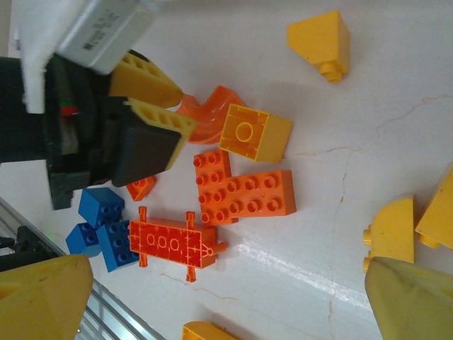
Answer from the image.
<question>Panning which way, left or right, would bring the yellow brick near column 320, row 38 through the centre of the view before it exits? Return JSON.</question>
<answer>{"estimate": "right"}</answer>
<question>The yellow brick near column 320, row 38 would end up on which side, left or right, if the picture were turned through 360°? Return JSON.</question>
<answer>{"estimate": "right"}</answer>
